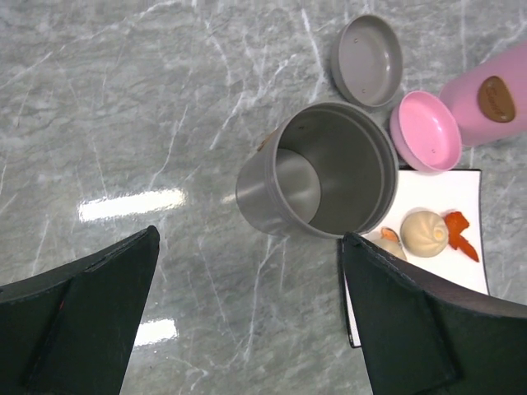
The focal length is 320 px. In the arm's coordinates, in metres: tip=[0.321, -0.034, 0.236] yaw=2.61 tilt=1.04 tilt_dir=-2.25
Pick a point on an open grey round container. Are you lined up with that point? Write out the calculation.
Open grey round container: at (329, 169)
Where the gripper would land if lowered straight down: (209, 240)
Error right in the picture ~ 0.126 m
Error up in the picture ~ 0.081 m
Picture right, in the arm's axes = (cos(yaw), sin(yaw)) = (cos(2.61), sin(2.61)) = (-0.862, 0.507)
Picture up, in the arm's axes = (-sin(yaw), cos(yaw)) = (-0.507, -0.862)
Move = error right * picture right + error up * picture up = 0.126 * (-0.862, 0.507) + 0.081 * (-0.507, -0.862) = (-0.150, -0.006) m
Goal = tip + move = (0.321, -0.034) + (-0.150, -0.006) = (0.171, -0.040) m
Length of the move = sqrt((-0.150)**2 + (-0.006)**2) = 0.150 m
Lined up (within 0.02 m)? 0.150 >= 0.02, so no
